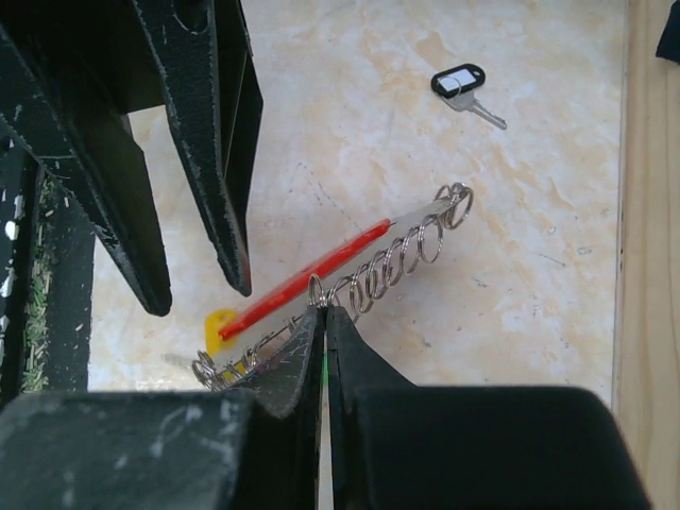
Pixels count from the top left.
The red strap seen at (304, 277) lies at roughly twenty-four centimetres from the camera.
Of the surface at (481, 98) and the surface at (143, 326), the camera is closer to the surface at (143, 326).
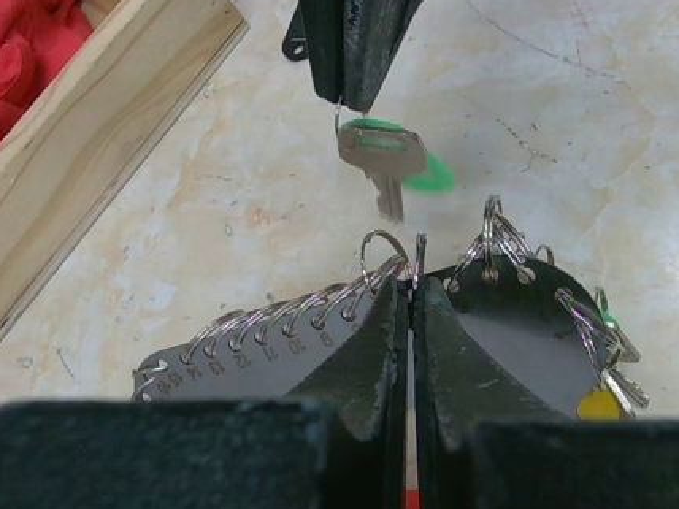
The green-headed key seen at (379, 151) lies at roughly seventeen centimetres from the camera.
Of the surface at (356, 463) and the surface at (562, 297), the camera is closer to the surface at (356, 463).
